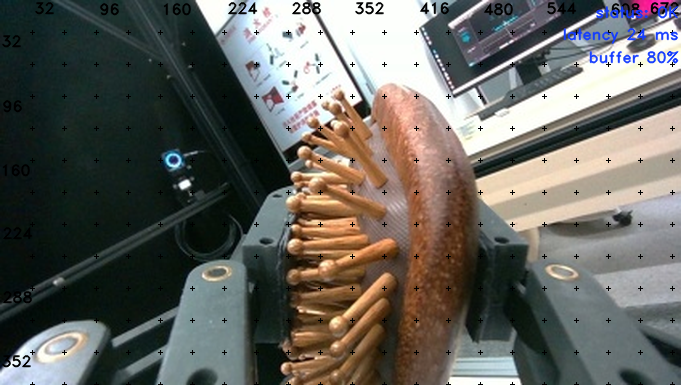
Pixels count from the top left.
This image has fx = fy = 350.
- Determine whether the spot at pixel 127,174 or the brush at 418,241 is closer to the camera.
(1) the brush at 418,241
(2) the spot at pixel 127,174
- 1
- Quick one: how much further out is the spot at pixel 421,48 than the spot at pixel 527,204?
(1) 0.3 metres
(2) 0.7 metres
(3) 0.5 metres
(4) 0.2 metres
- 1
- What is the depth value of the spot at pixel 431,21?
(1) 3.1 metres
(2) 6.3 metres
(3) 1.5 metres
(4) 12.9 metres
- 3
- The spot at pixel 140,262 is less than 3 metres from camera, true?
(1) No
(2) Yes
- 2
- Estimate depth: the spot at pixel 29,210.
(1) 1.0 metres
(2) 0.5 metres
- 1
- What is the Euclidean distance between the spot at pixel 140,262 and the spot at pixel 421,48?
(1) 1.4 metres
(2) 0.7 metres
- 1
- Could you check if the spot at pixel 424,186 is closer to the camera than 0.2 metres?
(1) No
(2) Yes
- 2
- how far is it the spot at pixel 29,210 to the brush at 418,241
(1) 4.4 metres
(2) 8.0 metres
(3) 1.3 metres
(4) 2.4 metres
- 3
